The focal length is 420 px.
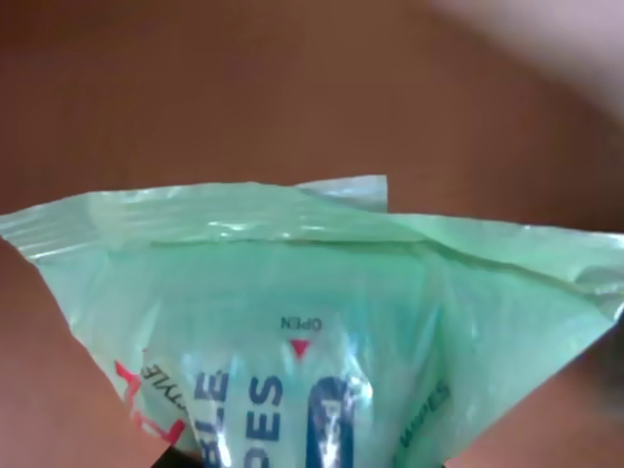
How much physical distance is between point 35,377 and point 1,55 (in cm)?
23.3

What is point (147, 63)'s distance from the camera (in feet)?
1.079

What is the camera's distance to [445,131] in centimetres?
38.6

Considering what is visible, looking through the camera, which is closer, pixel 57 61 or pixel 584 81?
pixel 57 61

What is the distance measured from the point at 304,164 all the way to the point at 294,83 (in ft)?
0.231

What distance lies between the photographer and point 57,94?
309mm

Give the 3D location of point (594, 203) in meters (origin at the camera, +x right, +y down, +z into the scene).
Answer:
(0.279, -0.030, 0.417)

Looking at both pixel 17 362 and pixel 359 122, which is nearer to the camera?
pixel 17 362

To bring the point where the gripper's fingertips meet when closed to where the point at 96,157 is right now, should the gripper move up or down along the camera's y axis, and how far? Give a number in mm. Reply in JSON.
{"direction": "up", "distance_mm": 91}

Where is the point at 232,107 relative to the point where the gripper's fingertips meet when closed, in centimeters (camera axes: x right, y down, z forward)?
(-6.2, -13.6, 24.5)

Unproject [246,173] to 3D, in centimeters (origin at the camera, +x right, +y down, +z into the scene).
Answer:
(-5.2, -4.8, 33.6)

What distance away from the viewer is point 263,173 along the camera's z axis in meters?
0.340

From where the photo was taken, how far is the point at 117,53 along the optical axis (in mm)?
324

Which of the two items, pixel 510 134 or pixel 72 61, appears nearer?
pixel 72 61

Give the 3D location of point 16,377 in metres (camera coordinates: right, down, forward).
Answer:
(-0.200, 0.097, 0.280)

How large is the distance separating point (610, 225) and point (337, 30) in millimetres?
325

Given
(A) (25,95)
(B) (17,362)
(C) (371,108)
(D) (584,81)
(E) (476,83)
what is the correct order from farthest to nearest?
(D) (584,81) → (E) (476,83) → (C) (371,108) → (A) (25,95) → (B) (17,362)

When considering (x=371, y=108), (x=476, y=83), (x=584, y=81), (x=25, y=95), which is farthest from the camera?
(x=584, y=81)

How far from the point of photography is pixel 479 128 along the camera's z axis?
39.6 cm

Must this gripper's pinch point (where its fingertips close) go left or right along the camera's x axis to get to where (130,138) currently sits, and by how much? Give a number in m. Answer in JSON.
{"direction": "left", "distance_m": 0.136}

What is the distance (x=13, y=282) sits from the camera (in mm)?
287

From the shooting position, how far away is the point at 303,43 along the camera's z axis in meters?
0.363

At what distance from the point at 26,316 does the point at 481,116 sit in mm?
409

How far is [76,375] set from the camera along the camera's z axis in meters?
0.288

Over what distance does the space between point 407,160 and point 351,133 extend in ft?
0.182

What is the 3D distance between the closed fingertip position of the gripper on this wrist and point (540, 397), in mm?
365
